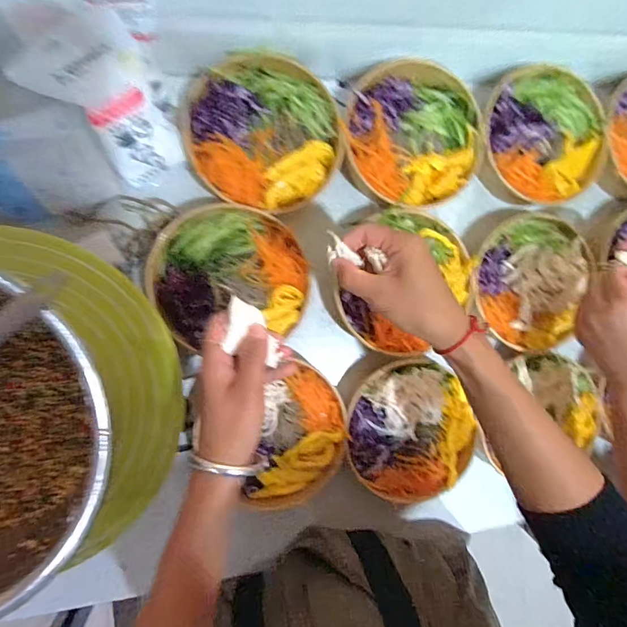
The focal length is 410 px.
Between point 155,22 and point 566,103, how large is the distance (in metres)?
0.499

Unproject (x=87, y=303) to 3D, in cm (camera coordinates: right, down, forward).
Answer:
(-18.7, -0.9, 34.0)

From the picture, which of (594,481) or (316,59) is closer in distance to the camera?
(594,481)

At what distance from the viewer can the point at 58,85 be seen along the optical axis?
373 mm

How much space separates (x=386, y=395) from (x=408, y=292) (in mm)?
211

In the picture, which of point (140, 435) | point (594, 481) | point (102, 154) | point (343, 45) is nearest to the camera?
point (594, 481)

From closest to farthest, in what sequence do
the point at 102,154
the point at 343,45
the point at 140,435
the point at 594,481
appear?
the point at 594,481 → the point at 140,435 → the point at 102,154 → the point at 343,45

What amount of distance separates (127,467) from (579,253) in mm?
578

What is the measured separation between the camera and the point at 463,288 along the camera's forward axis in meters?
0.513

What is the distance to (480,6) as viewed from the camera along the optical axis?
1.389ft

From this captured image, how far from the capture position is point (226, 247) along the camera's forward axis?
456 millimetres

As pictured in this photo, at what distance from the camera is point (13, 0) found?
1.108ft

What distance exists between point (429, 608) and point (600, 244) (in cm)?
50.4

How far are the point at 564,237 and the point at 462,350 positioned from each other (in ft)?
1.111

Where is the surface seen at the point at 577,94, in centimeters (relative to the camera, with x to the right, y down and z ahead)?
(34.4, -28.6, 53.3)

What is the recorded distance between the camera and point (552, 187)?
0.537m

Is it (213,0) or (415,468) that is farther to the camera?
(415,468)

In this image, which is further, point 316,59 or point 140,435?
point 316,59

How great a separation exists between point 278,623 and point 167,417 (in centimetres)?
24.1

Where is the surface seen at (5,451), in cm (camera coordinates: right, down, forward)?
(-23.9, 10.7, 31.7)

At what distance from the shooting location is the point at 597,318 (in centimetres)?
40.2

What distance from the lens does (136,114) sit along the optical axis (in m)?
0.403

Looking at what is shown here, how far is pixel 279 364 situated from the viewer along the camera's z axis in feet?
1.127
